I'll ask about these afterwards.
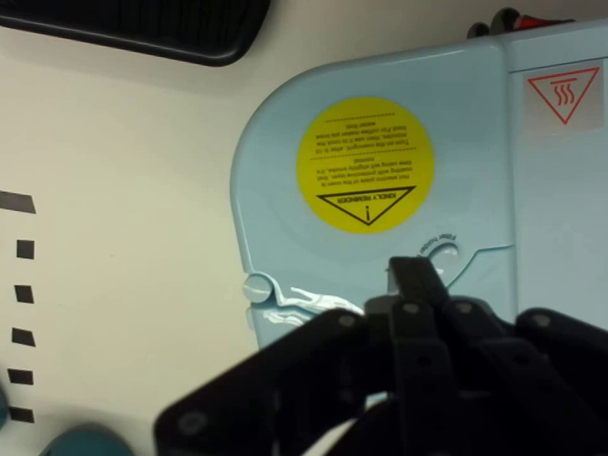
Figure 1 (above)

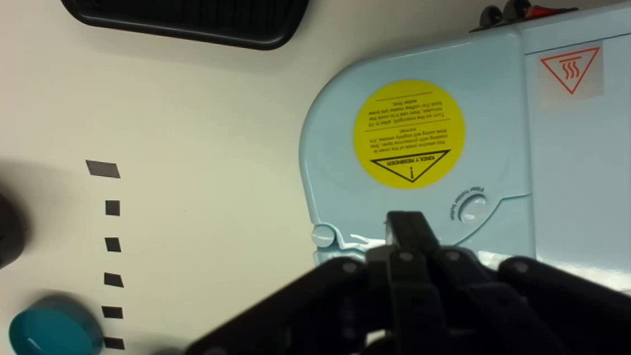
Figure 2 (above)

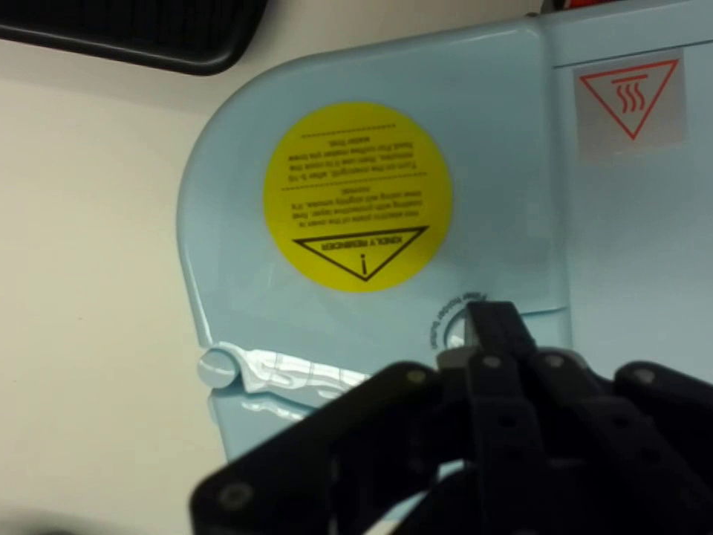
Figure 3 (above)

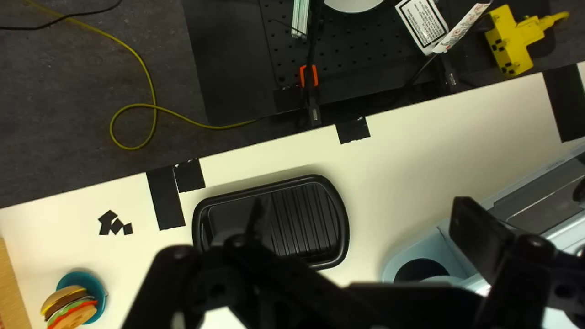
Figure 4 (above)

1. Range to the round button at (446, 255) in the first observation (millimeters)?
225
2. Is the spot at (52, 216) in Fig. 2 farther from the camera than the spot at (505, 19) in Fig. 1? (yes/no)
yes
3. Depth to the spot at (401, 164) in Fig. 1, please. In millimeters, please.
215
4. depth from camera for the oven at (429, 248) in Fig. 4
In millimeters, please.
538
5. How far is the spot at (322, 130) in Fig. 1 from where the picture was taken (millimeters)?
215
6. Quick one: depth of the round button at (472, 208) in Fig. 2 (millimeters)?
245
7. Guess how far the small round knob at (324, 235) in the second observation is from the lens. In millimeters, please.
261
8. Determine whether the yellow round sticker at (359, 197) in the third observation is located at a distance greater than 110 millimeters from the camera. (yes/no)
yes
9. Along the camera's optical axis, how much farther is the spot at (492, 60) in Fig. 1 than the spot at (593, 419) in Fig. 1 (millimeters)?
125
